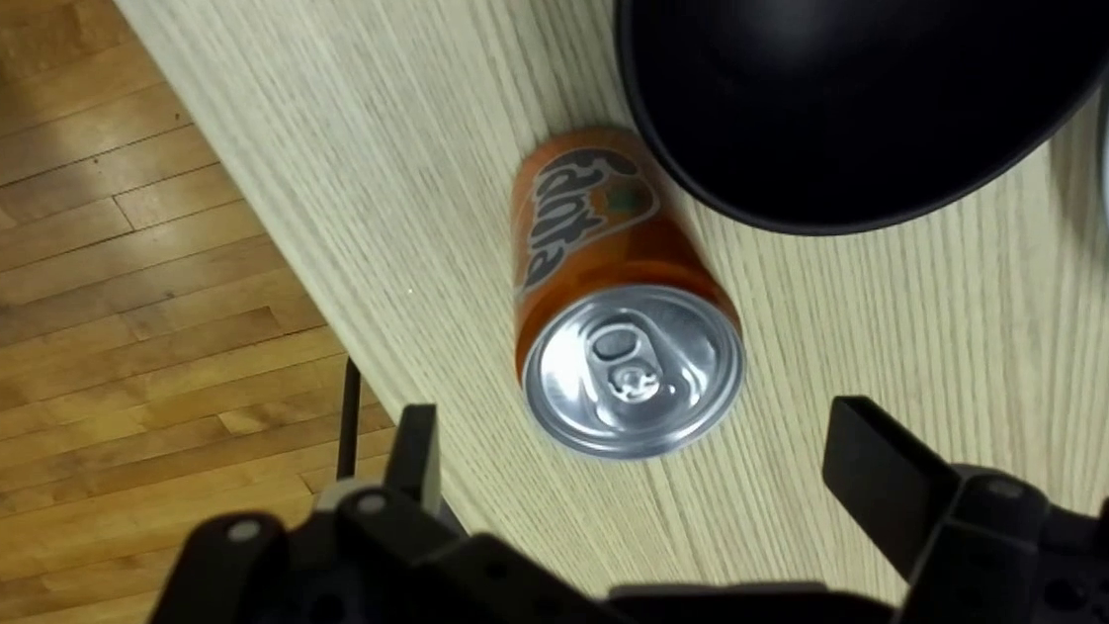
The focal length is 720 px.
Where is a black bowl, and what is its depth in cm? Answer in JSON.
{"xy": [846, 119], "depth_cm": 21.7}
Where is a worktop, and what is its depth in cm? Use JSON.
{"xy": [747, 486], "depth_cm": 34.5}
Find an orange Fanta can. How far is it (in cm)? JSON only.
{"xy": [625, 256], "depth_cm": 16.8}
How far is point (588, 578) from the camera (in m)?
0.386
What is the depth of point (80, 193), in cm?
104.2
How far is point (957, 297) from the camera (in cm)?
28.3
